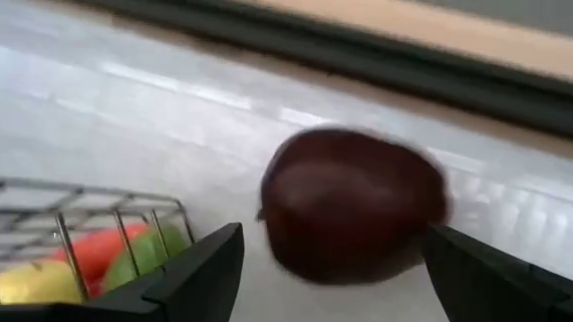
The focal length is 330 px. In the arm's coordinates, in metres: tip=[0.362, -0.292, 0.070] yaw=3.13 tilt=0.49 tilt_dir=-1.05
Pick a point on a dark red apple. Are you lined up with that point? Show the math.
Dark red apple: at (353, 197)
Where the gripper would land: (336, 236)
Offset right in the picture ≈ 0.006 m
Offset up in the picture ≈ 0.014 m
Picture right, in the arm's axes = (cos(yaw), sin(yaw)) = (cos(3.13), sin(3.13)) = (-1.000, 0.012)
Picture up, in the arm's axes = (-sin(yaw), cos(yaw)) = (-0.012, -1.000)
Move = offset right · picture right + offset up · picture up = 0.006 · (-1.000, 0.012) + 0.014 · (-0.012, -1.000) = (-0.006, -0.014) m
Target = tip + move = (0.362, -0.292) + (-0.006, -0.014) = (0.356, -0.306) m
Distance to move = √((-0.006)² + (-0.014)²) = 0.015 m
Lined up (within 0.02 m)? 0.015 < 0.02, so yes
